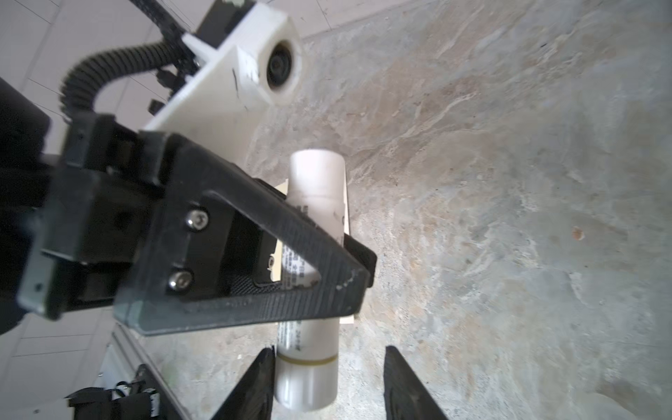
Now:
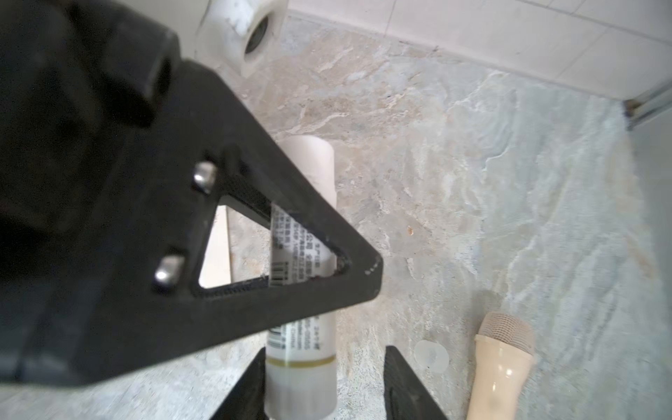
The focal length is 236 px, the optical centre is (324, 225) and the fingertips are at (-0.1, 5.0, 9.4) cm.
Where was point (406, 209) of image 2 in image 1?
[572, 202]
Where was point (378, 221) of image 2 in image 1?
[517, 222]
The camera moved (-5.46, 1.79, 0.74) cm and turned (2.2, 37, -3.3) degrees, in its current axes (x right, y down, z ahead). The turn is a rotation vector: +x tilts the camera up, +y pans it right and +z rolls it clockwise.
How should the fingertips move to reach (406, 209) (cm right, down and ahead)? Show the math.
Same point in image 1: (572, 202)
Lens distortion: small
Without the rotation = (572, 202) rotated by (-2.2, -37, 3.3) degrees = (363, 223)
Parallax in x = 363 - 406 = -43 px
Pixels from centre = 363 - 324 = 39 px
Depth = (focal length * move right - pixels from centre * move ahead) / parallax = (236 * (-5.46) - 39 * 0.74) / (-43) = (-1288.56 - 28.86) / (-43) = -1317.42 / (-43) = 30.6 cm
Right of the camera ≈ 10.8 cm
Down from the camera ≈ -2.0 cm
From the fingertips = (right, down, depth) - fingertips = (10.8, -2.0, 30.6) - (-0.1, 5.0, 9.4) = (10.9, -7.0, 21.2) cm
Between the fingers? no
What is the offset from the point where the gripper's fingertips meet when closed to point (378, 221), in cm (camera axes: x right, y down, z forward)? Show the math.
Same point in image 1: (517, 222)
Lens distortion: small
Without the rotation = (517, 222) rotated by (-2.2, -37, 3.3) degrees = (333, 236)
Parallax in x = 333 - 378 = -45 px
Pixels from centre = 333 - 324 = 9 px
Depth = (focal length * move right - pixels from centre * move ahead) / parallax = (236 * (-5.46) - 9 * 0.74) / (-45) = (-1288.56 - 6.66) / (-45) = -1295.22 / (-45) = 28.8 cm
Right of the camera = (x - centre x) * depth / focal length = (378 - 324) * 28.8 / 236 = 6.6 cm
Down from the camera = (y - centre y) * depth / focal length = (221 - 225) * 28.8 / 236 = -0.5 cm
From the fingertips = (right, down, depth) - fingertips = (6.6, -0.5, 28.8) - (-0.1, 5.0, 9.4) = (6.7, -5.5, 19.4) cm
Between the fingers? no
